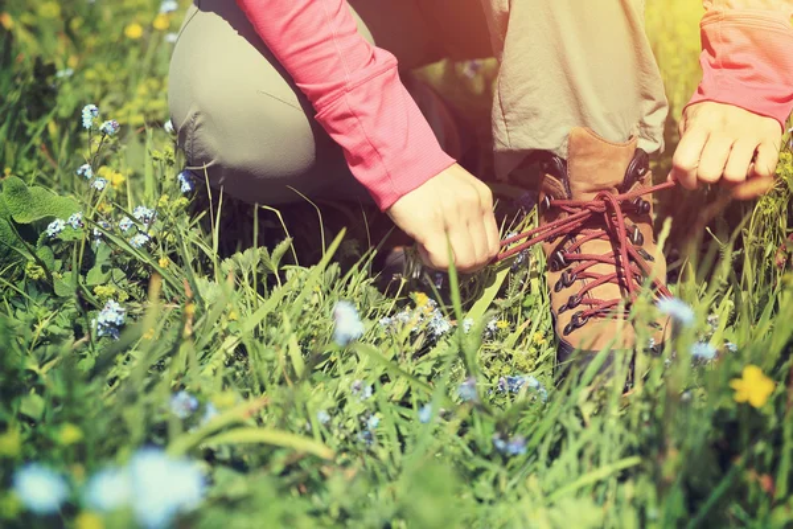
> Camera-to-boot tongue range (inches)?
Approximately 39.5 inches
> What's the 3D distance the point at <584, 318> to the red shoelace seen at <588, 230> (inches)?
Approximately 3.7 inches
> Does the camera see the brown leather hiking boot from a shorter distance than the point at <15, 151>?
Yes
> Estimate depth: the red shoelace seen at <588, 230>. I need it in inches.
Approximately 40.4 inches
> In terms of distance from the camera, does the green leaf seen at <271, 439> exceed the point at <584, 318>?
No
